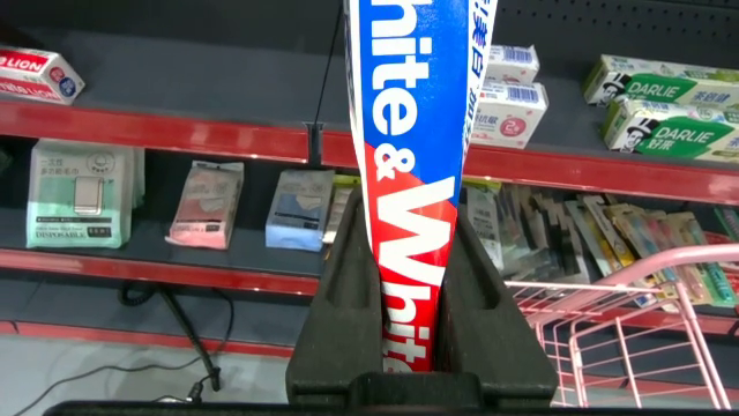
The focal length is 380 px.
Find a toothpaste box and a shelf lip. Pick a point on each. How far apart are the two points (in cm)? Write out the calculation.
Toothpaste box: pixel (39, 79), depth ≈ 37.2 cm
Shelf lip: pixel (31, 119), depth ≈ 40.0 cm
Gap across the image ≈ 4.7 cm
Depth gap = 40.0 - 37.2 = 2.8 cm
Straight-line distance = √(gap across the image² + depth gap²) = √(4.7² + 2.8²) = 5.5 cm
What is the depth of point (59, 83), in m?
0.388
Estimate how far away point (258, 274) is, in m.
0.737
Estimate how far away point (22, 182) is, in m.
0.825
